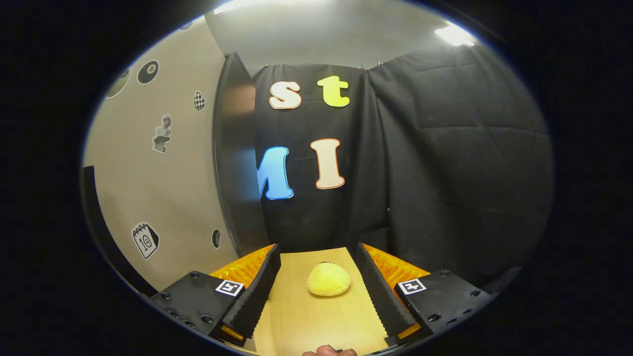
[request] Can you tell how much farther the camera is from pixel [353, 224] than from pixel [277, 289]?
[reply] around 138 mm
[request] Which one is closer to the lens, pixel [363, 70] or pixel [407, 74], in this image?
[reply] pixel [407, 74]
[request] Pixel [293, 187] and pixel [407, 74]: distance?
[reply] around 405 mm
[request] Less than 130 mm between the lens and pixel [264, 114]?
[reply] no
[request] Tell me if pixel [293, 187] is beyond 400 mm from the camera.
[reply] no
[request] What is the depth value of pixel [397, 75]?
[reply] around 266 mm
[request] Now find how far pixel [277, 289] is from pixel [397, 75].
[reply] around 586 mm
